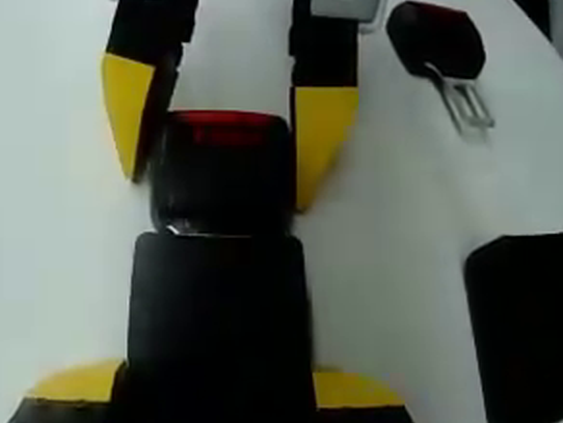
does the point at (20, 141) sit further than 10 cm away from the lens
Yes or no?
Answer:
Yes
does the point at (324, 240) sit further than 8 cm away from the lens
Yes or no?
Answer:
Yes
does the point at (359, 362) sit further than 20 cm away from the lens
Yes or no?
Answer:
No
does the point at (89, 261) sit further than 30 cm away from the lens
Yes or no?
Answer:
No
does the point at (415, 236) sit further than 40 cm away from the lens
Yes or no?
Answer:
No
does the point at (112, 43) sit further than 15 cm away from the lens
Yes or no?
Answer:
No
